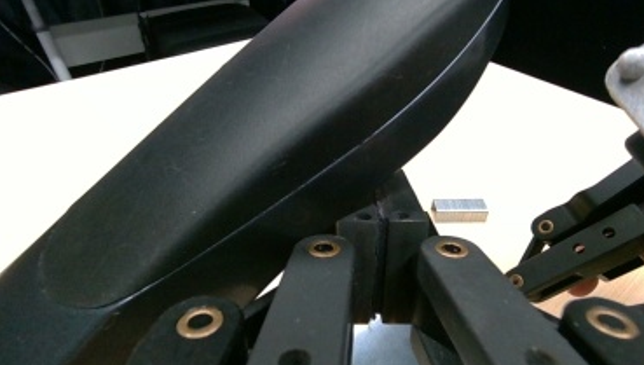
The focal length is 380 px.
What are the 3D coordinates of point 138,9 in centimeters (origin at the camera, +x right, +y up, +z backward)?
(-84.4, 79.7, -180.2)

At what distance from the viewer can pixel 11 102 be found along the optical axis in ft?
1.305

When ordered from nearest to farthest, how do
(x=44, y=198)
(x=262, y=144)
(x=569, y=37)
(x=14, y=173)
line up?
(x=262, y=144) < (x=44, y=198) < (x=14, y=173) < (x=569, y=37)

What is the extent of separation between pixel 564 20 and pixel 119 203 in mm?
1123

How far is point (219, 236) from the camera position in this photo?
79 millimetres

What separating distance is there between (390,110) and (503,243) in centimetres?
18.7

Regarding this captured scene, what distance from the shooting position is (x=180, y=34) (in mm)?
1153

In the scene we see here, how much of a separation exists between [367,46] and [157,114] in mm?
340

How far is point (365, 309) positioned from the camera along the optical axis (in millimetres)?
83

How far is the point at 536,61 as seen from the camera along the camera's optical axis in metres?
1.008

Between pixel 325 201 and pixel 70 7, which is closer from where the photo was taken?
pixel 325 201

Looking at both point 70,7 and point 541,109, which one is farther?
point 70,7

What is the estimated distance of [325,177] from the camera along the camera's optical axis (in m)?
0.081

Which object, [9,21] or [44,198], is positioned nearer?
[44,198]

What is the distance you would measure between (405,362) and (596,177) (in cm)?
22.6

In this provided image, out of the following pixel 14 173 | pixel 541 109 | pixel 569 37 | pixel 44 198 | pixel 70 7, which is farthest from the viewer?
pixel 70 7

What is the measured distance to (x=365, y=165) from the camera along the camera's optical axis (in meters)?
0.083

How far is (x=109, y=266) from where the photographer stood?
3.22 inches

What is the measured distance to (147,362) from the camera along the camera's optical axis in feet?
0.168

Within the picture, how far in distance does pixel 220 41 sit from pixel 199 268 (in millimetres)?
1206

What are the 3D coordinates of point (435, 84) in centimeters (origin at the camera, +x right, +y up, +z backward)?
(2.5, 2.1, -8.1)

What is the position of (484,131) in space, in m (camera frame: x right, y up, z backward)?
(0.145, 0.045, -0.333)

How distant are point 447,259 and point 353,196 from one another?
0.025 meters
